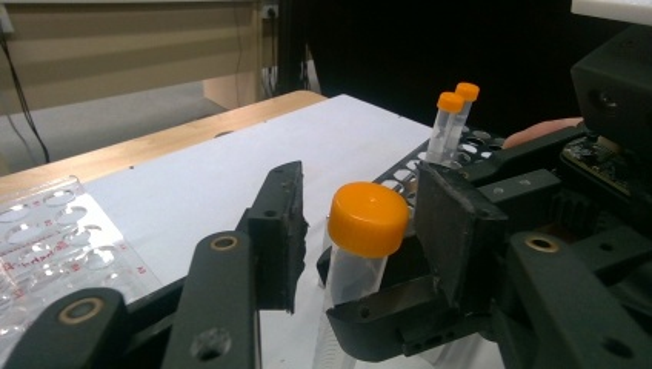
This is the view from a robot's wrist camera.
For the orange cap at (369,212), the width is 2 cm.
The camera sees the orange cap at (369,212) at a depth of 9 cm.
